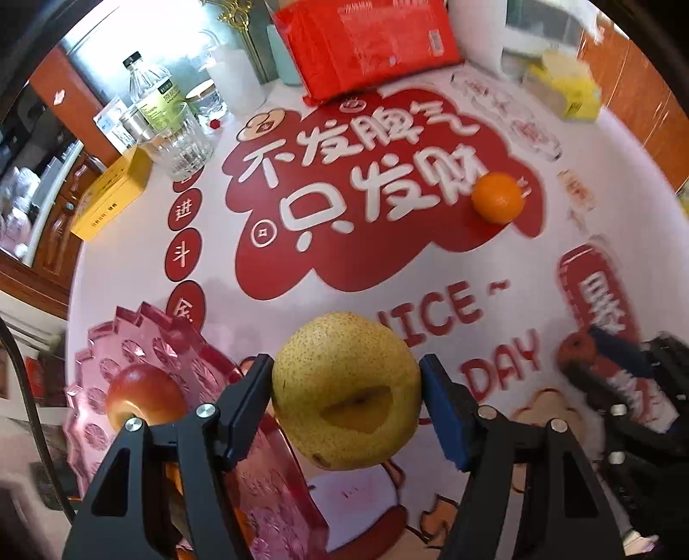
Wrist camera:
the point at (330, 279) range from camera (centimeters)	20
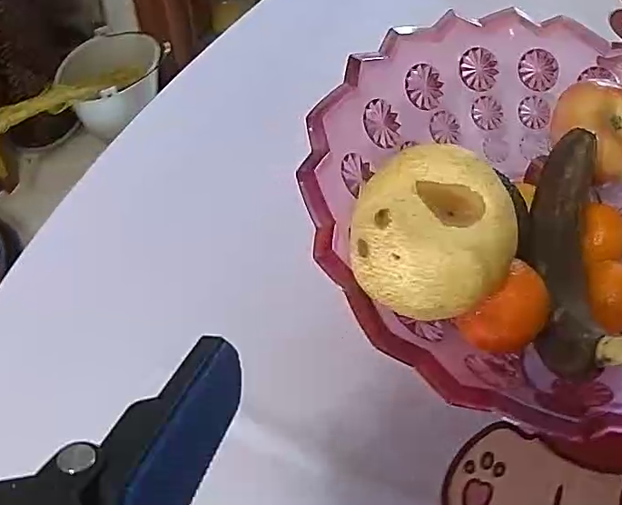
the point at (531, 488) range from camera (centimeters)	25
